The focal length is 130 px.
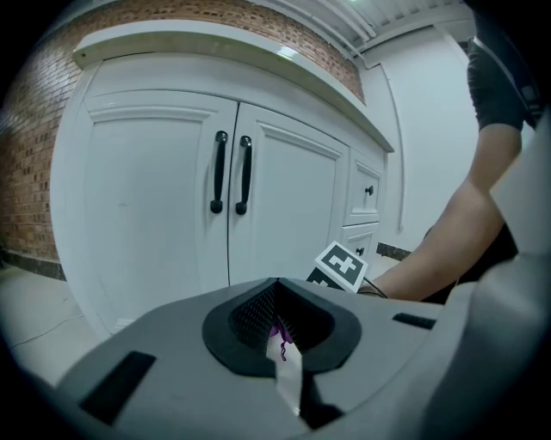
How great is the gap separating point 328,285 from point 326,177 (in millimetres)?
229

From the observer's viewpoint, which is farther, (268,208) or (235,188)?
(268,208)

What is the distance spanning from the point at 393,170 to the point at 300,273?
1.502 meters

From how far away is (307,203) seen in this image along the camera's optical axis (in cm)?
26.5

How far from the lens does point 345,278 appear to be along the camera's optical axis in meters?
0.137

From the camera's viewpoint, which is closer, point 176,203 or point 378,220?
point 176,203

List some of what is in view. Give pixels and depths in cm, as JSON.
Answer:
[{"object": "doors", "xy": [156, 188], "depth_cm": 13.9}]

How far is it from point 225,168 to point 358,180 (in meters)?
0.366

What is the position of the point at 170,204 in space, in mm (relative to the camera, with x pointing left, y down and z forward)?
(148, -17, 152)

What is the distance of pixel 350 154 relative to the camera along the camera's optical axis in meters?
0.306

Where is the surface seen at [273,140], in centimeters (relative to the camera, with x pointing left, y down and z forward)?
(0.5, -13.4, 20.7)

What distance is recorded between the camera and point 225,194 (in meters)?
0.185

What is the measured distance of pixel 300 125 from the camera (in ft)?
0.730

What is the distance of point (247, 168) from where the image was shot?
0.561ft

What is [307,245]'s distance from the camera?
286mm

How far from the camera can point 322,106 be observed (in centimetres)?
24.1

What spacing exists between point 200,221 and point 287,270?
0.198m

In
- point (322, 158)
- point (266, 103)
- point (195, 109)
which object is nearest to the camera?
point (195, 109)
